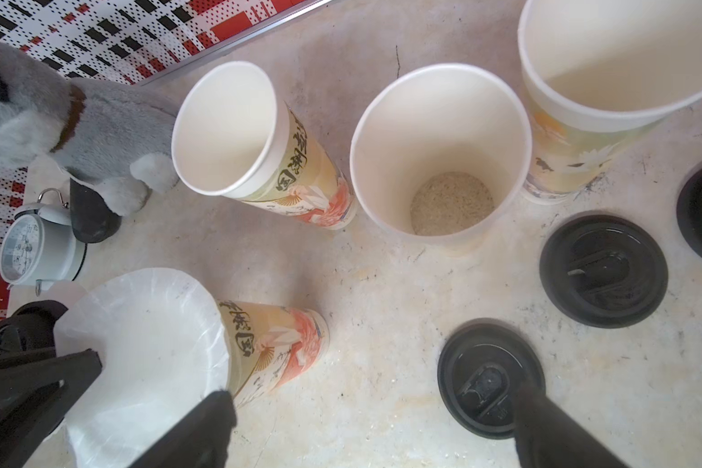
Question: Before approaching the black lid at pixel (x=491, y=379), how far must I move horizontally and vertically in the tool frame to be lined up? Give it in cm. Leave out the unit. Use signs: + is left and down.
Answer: (-10.4, 13.0)

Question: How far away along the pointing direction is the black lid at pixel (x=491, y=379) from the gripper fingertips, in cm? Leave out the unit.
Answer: 12.4

